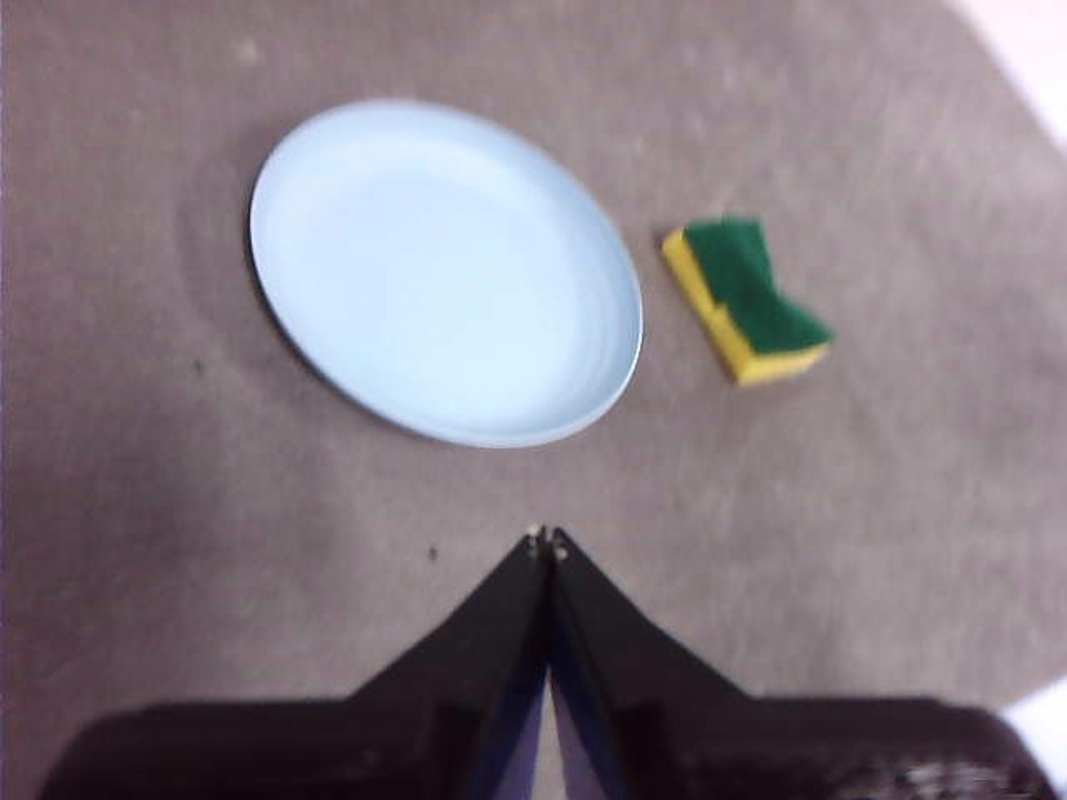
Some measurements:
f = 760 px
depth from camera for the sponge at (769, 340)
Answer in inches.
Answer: 17.1 in
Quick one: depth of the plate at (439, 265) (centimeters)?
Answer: 39.0 cm
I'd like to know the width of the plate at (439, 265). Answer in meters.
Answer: 0.204 m
